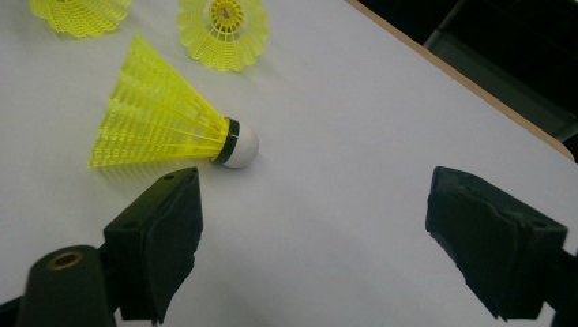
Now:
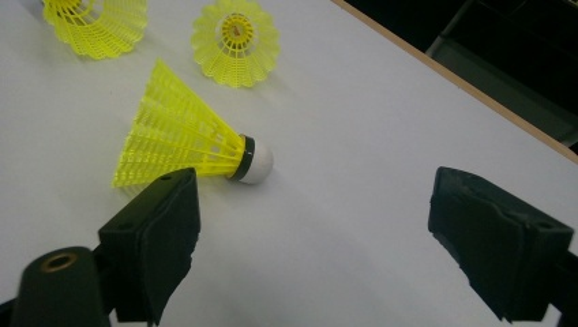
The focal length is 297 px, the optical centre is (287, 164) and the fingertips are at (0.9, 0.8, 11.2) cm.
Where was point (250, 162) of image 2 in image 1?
[234, 145]
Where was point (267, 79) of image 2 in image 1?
[257, 63]
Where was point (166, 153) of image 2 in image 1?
[144, 132]
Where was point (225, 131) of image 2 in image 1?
[208, 112]
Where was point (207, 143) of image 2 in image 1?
[189, 124]
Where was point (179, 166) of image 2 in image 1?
[158, 147]
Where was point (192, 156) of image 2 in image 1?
[172, 136]
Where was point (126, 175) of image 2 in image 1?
[101, 154]
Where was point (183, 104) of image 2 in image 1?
[162, 81]
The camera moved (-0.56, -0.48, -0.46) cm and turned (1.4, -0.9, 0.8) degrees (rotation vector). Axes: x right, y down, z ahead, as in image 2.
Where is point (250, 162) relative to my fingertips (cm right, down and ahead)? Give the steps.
In image 1: (234, 145)
Lens distortion: small
With the camera's turn undone = (234, 145) rotated by (-1.4, 0.9, -0.8) degrees = (239, 153)
Shift in x = 239 - 250 = -11 px
Pixels from centre = 239 - 287 = -48 px
Depth = (focal length * move right - pixels from centre * move ahead) / shift = (297 * (-0.56) - (-48) * (-0.46)) / (-11) = (-166.32 - 22.08) / (-11) = -188.4 / (-11) = 17.1 cm
Right of the camera = (x - centre x) * depth / focal length = (250 - 287) * 17.1 / 297 = -2.1 cm
Down from the camera = (y - centre y) * depth / focal length = (162 - 164) * 17.1 / 297 = -0.1 cm
From the fingertips = (right, down, depth) - fingertips = (-2.1, -0.1, 17.1) - (0.9, 0.8, 11.2) = (-3.0, -0.9, 5.9) cm
Between the fingers? no
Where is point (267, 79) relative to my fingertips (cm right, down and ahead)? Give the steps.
In image 1: (257, 63)
Lens distortion: small
With the camera's turn undone = (257, 63) rotated by (-1.4, 0.9, -0.8) degrees = (261, 72)
Shift in y = 72 - 79 = -7 px, too small to triangulate
Depth: about 25.6 cm
Right of the camera = (x - centre x) * depth / focal length = (267 - 287) * 25.6 / 297 = -1.7 cm
Down from the camera = (y - centre y) * depth / focal length = (79 - 164) * 25.6 / 297 = -7.3 cm
From the fingertips = (right, down, depth) - fingertips = (-1.7, -7.3, 25.6) - (0.9, 0.8, 11.2) = (-2.6, -8.1, 14.4) cm
Between the fingers? no
